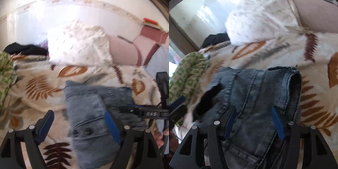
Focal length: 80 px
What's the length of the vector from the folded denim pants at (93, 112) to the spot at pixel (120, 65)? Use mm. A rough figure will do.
roughly 550 millimetres
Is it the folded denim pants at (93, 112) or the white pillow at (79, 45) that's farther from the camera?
the white pillow
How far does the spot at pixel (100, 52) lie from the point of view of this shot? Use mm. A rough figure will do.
roughly 429 millimetres
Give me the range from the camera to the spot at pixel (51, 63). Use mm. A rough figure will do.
roughly 424 millimetres
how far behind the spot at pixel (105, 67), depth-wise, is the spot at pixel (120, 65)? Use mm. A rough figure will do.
roughly 116 millimetres
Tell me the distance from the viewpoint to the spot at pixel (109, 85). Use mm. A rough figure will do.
roughly 346 millimetres
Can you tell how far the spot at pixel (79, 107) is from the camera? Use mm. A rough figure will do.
roughly 173 millimetres
